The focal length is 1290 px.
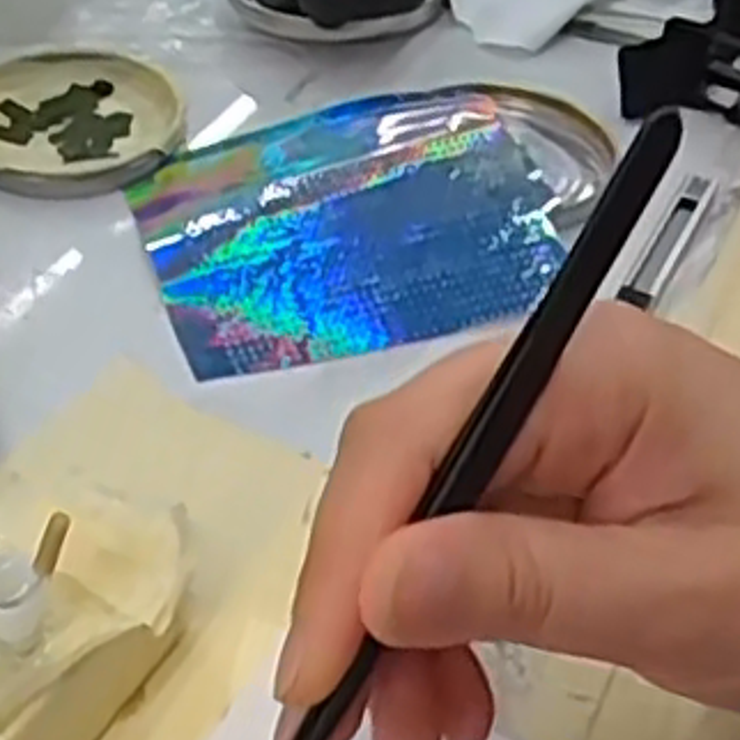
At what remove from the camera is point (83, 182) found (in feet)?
1.374

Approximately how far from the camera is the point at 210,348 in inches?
14.52

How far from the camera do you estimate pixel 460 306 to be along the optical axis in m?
0.385

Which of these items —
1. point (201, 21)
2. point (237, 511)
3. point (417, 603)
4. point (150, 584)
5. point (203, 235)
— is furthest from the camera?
point (201, 21)

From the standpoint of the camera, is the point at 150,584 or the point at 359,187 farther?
the point at 359,187

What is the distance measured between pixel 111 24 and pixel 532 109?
0.166 meters

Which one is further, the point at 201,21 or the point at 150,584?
the point at 201,21

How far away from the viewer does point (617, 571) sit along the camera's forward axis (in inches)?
8.00

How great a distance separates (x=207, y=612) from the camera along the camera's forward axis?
29.8 centimetres

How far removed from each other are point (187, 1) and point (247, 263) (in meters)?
0.176

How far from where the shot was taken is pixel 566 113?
46.4cm

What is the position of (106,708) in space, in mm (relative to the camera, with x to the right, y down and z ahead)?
(-57, 74, 277)

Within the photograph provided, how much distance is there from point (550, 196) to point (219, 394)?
0.134m

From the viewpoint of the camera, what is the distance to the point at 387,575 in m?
0.186

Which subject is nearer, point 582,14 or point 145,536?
point 145,536

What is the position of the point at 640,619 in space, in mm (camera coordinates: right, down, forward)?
(42, 39, 204)

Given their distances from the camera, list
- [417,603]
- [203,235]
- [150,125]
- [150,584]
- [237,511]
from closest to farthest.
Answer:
1. [417,603]
2. [150,584]
3. [237,511]
4. [203,235]
5. [150,125]

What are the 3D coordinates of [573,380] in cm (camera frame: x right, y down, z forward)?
(3.2, 0.2, 20.7)

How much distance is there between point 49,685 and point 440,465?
97 mm

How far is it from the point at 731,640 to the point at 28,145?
0.312m

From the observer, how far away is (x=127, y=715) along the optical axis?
10.90 inches

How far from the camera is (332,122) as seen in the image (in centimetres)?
43.9

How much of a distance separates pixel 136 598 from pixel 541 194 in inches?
8.43
